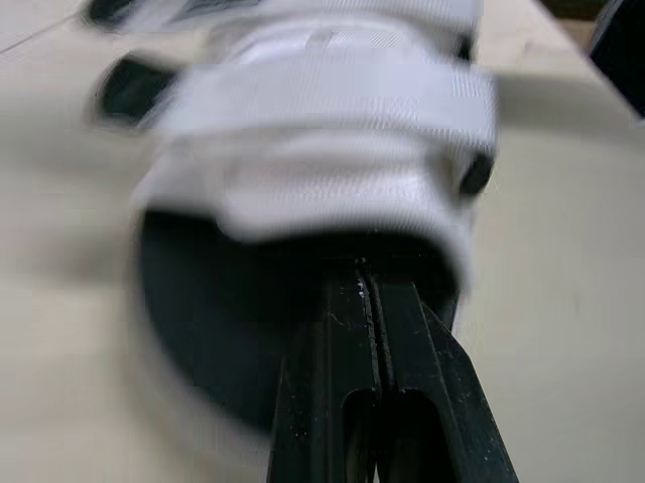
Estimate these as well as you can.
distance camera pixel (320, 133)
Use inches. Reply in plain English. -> Around 3.1 inches.
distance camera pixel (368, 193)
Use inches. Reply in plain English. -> Around 3.1 inches.
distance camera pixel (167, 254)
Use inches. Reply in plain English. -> Around 3.9 inches.
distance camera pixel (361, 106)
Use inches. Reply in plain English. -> Around 3.1 inches.
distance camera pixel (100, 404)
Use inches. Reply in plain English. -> Around 4.5 inches.
